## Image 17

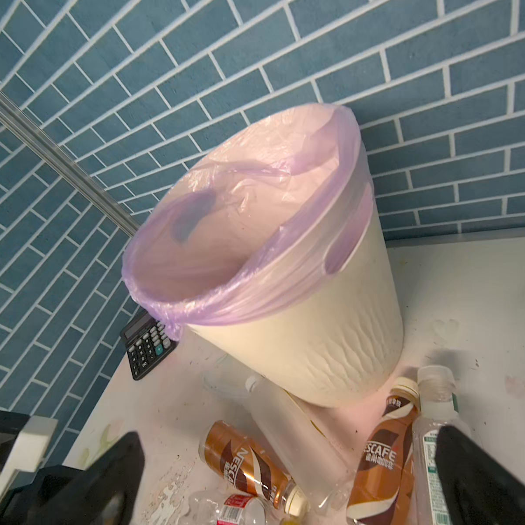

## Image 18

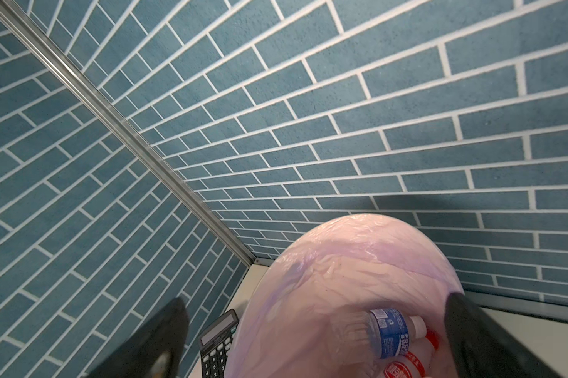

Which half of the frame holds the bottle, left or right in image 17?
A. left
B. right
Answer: B
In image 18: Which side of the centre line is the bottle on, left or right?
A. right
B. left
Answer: A
